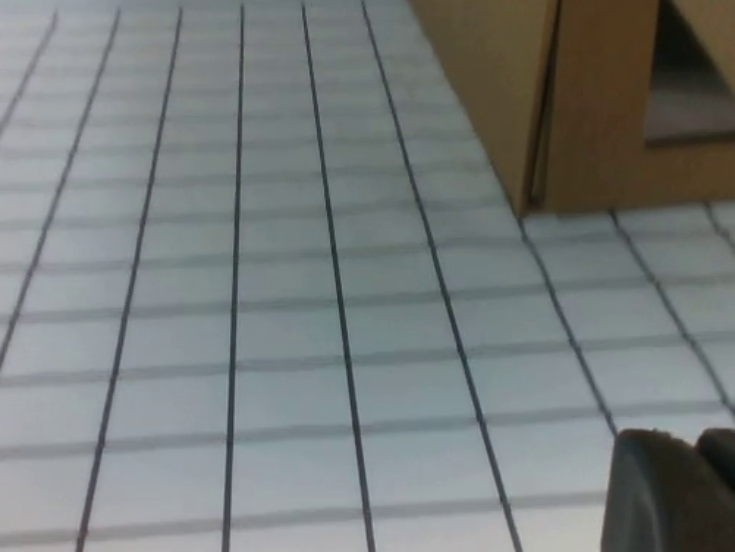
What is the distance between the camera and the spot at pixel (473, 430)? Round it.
33 cm

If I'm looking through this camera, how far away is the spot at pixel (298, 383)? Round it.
35 cm

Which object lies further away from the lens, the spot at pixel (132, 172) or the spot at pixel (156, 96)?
the spot at pixel (156, 96)

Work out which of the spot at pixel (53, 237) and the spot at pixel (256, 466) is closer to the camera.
the spot at pixel (256, 466)

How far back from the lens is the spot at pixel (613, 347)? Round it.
37 cm

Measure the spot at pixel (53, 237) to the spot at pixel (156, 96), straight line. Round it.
17 cm

